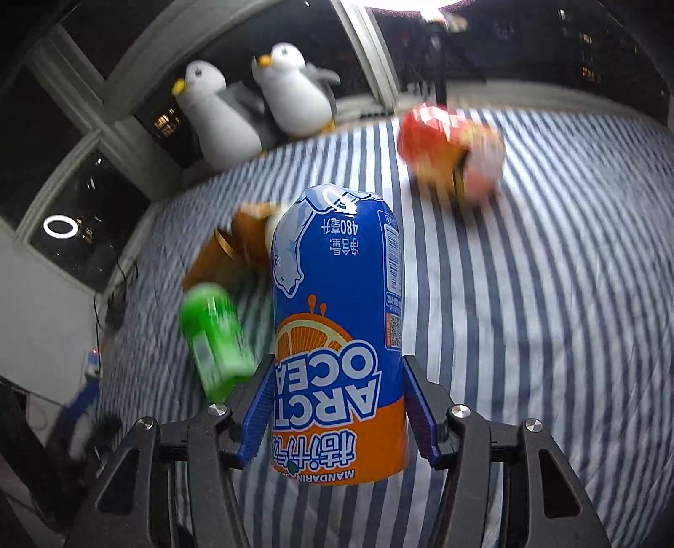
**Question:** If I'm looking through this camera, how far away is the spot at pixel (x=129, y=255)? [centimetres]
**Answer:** about 58.6 centimetres

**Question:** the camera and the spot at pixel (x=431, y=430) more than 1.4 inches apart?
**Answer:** yep

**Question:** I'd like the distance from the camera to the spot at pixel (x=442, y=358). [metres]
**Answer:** about 0.186 metres

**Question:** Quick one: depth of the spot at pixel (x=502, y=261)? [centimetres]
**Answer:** about 19.8 centimetres

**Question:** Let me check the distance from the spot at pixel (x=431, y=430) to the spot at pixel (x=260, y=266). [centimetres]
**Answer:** about 24.4 centimetres

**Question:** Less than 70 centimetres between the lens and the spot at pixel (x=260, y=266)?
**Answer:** yep

